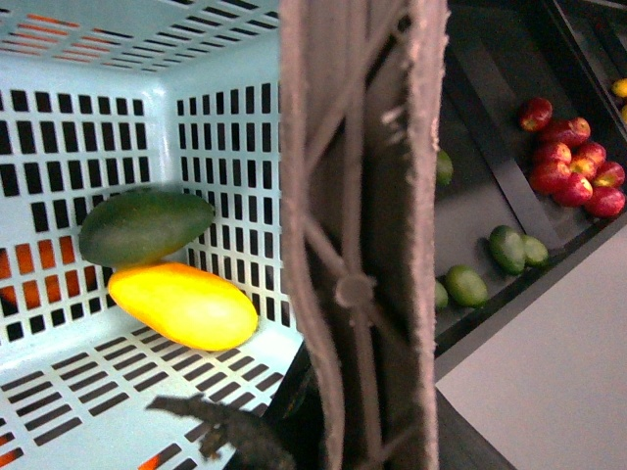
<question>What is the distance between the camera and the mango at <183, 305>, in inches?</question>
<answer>10.9 in</answer>
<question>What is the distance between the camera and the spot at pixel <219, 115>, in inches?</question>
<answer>11.0 in</answer>
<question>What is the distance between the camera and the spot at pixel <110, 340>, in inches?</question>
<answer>11.9 in</answer>
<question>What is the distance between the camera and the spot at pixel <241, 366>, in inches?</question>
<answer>10.7 in</answer>
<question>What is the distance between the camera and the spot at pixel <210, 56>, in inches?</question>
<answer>10.3 in</answer>
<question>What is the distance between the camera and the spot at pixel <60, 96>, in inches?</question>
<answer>10.6 in</answer>
